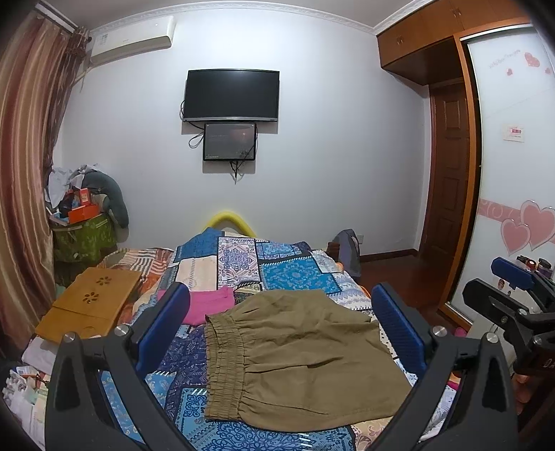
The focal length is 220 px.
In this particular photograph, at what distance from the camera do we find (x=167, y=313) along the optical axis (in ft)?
0.285

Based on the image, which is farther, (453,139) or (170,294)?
(453,139)

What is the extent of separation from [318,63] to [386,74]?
2.530ft

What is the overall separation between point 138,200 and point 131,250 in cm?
65.4

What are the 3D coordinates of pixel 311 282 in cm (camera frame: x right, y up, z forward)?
(11.9, -19.9, 73.9)

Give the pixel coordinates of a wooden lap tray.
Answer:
[90,303]

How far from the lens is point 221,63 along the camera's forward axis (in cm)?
136.6

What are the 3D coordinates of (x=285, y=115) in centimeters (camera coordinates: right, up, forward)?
(6.5, 87.8, 159.8)

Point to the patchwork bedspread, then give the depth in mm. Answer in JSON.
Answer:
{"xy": [290, 274], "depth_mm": 785}

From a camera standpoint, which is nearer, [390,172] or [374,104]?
[374,104]

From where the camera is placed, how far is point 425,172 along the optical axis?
79.26 inches

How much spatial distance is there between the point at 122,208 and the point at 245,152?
109.5 cm

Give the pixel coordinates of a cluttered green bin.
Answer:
(84, 234)

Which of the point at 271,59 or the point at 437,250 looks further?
the point at 437,250

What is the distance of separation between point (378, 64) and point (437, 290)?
225.9 centimetres

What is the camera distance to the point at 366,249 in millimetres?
2116

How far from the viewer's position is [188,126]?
1473 mm

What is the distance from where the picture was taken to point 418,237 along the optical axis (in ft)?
7.161

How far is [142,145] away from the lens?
1424 millimetres

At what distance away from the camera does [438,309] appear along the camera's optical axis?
4.003ft

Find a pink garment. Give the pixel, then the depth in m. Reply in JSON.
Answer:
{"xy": [205, 306], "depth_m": 0.624}
